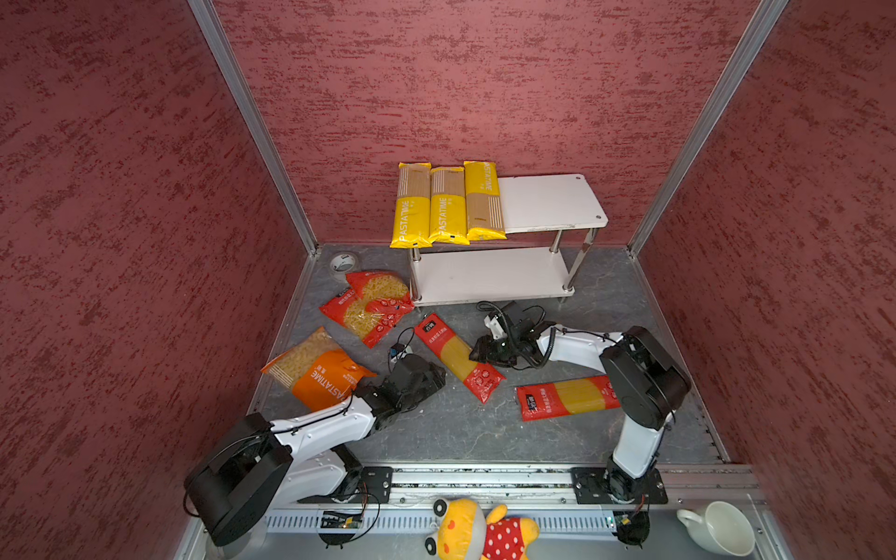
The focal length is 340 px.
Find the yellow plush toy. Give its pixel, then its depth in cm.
(463, 529), 64.2 cm
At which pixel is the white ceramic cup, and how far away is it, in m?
(720, 528), 0.699 m
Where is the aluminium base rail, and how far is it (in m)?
(389, 521), 0.715 m
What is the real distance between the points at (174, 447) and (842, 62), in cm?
143.5
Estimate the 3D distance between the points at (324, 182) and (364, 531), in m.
0.930
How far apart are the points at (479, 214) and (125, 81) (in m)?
0.675
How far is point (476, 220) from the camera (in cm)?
76.7
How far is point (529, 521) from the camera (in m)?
0.662
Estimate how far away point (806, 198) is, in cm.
65.4
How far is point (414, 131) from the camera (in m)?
0.928
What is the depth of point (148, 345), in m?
0.608
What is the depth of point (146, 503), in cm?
60.8
